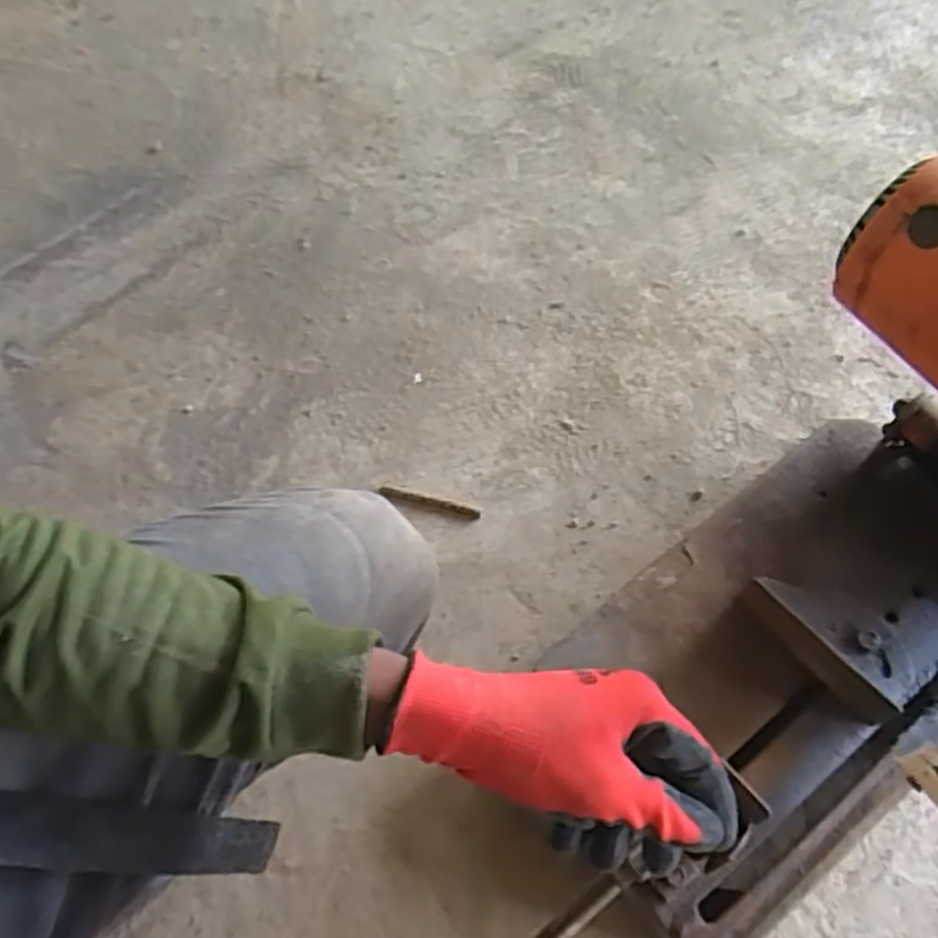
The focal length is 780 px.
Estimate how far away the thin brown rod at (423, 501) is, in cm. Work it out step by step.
Endpoints: (377, 492), (481, 515)
True size ≈ 10.7 cm
Size in pixels = √((481 - 377)² + (515 - 492)²) = 107 px
Depth = focal length · true size / size in pixels = 780 · 10.7 / 107 = 78.0 cm
